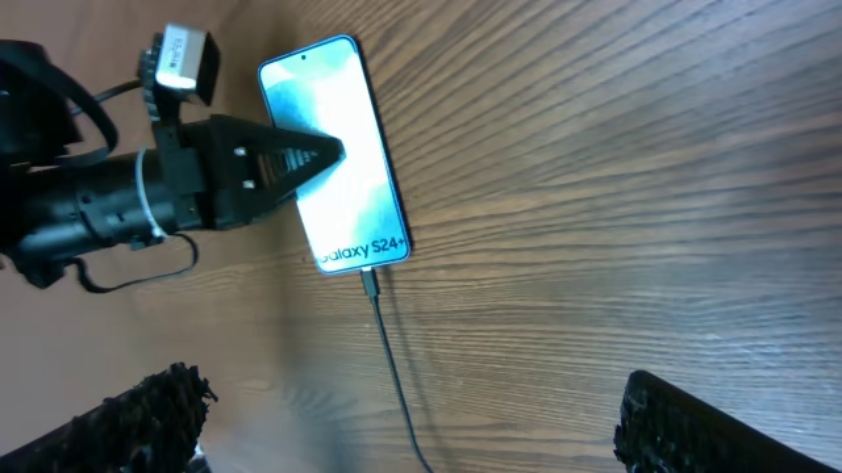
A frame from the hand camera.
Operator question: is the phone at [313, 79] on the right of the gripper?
No
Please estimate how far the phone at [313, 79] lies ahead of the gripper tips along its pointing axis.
245 mm along the approach axis.
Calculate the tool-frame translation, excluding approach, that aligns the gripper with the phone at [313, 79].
Move 74 mm to the left and 46 mm up.
